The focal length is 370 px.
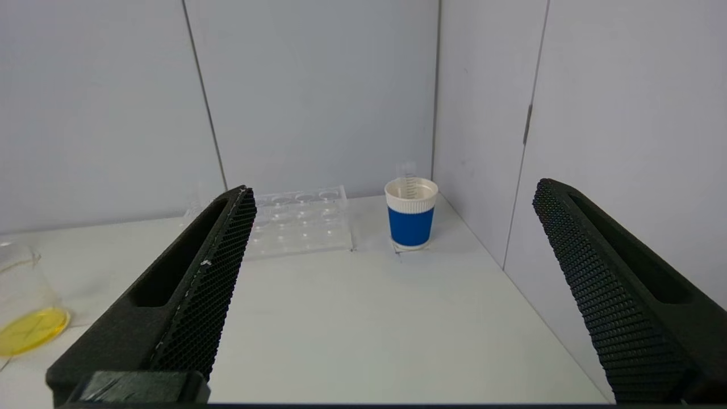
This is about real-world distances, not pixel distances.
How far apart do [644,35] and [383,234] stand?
41.4 centimetres

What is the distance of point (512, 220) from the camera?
0.465 m

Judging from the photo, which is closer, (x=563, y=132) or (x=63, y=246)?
(x=563, y=132)

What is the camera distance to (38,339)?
41.6 cm

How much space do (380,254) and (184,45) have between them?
43.7 cm

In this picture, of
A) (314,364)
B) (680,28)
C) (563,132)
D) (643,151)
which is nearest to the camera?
(680,28)

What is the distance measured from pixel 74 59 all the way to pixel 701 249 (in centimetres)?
76.9

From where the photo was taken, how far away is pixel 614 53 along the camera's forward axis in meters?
0.283

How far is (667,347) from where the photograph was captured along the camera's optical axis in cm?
6.9

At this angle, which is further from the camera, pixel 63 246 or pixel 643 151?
pixel 63 246

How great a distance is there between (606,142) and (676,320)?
0.912ft

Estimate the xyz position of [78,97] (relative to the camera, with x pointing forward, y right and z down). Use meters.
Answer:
(0.575, -0.451, -0.176)

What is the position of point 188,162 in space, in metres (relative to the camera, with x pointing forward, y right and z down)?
(0.649, -0.314, -0.082)

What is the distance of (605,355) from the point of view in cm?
8.7

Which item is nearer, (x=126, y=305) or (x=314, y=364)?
(x=126, y=305)

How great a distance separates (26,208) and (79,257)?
0.582 ft

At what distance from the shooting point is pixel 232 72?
592 mm

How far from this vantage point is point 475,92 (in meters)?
0.519

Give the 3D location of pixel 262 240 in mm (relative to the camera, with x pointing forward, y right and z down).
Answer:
(558, -156, 47)

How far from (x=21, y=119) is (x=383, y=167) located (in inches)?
23.47

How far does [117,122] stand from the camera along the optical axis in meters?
0.599

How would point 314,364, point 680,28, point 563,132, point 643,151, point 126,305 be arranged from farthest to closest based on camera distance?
point 314,364, point 563,132, point 643,151, point 680,28, point 126,305

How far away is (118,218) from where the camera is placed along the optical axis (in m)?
0.674
